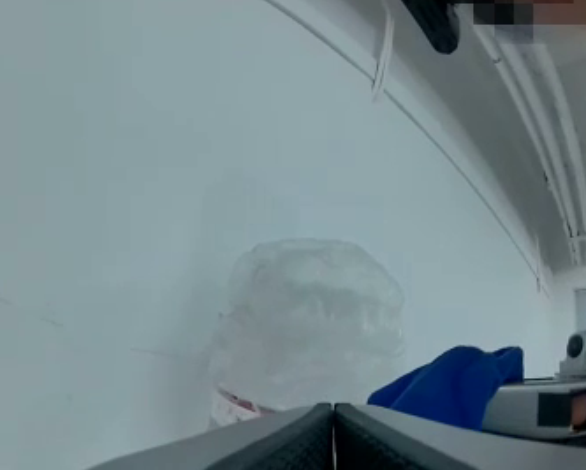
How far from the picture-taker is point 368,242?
67.1cm

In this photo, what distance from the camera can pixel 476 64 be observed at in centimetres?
142.3

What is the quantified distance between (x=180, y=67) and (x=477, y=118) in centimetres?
181.2

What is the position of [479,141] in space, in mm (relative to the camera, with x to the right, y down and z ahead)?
(1175, -647, 1455)

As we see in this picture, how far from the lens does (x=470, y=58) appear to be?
1.42 m

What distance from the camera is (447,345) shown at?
78.8 centimetres

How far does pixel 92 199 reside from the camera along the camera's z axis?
378 millimetres

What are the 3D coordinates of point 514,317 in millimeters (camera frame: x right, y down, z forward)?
(1415, 495, 1295)

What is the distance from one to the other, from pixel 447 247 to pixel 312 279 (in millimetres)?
863

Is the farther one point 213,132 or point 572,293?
point 572,293

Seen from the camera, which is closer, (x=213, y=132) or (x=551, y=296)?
(x=213, y=132)

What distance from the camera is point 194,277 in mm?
431

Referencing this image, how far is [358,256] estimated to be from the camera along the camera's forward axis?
29.6 cm

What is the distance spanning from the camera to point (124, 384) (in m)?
0.33

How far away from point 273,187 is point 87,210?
1.110 feet

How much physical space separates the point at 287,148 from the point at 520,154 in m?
2.34

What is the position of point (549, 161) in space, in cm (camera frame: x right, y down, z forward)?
(179.9, -61.2, 139.1)

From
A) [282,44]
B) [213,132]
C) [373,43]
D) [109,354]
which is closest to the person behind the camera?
[109,354]

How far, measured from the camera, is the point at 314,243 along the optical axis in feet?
1.01

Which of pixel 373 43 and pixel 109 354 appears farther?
pixel 373 43

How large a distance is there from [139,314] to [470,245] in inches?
48.66

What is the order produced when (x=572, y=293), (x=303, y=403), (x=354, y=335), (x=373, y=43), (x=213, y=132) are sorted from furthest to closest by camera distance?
(x=572, y=293)
(x=373, y=43)
(x=213, y=132)
(x=354, y=335)
(x=303, y=403)

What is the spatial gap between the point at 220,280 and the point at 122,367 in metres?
0.21
